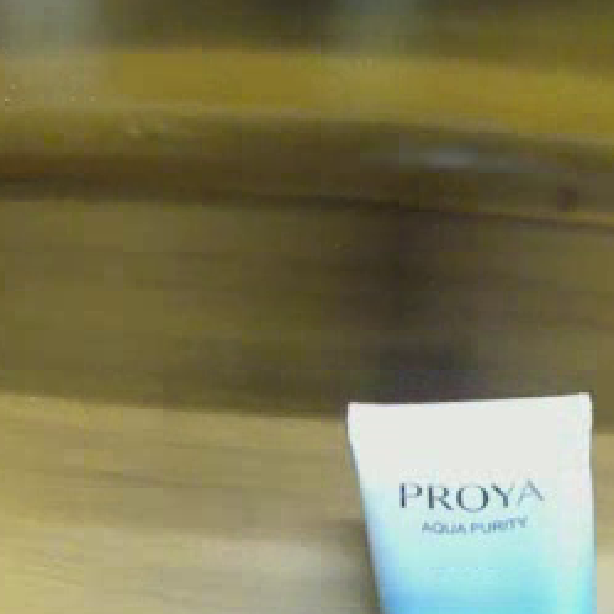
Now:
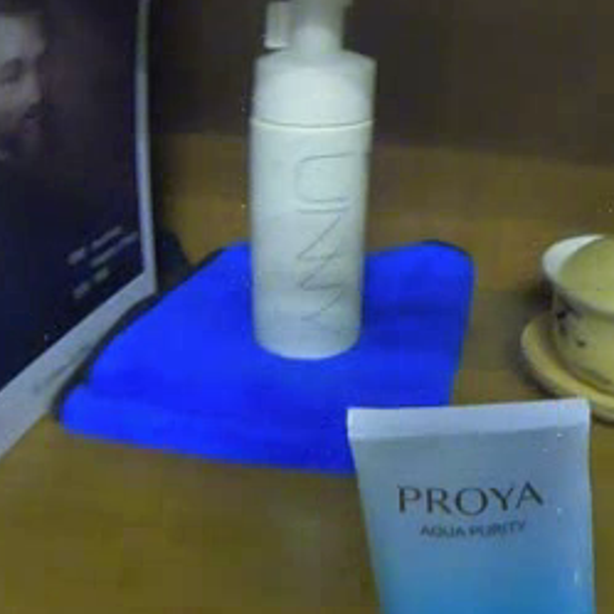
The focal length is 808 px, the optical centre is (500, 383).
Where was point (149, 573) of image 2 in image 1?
out of view
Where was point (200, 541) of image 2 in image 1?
out of view
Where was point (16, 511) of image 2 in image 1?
out of view
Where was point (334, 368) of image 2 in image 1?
out of view
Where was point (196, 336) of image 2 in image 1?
out of view
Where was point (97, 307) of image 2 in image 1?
out of view
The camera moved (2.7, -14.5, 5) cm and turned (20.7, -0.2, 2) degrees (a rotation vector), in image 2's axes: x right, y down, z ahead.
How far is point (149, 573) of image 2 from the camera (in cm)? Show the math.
Match in image 1: out of view, so can't triangulate
Depth by eye ≈ 21.4 cm
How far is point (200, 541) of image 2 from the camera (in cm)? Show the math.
Match in image 1: out of view, so can't triangulate
Depth by eye ≈ 22.9 cm
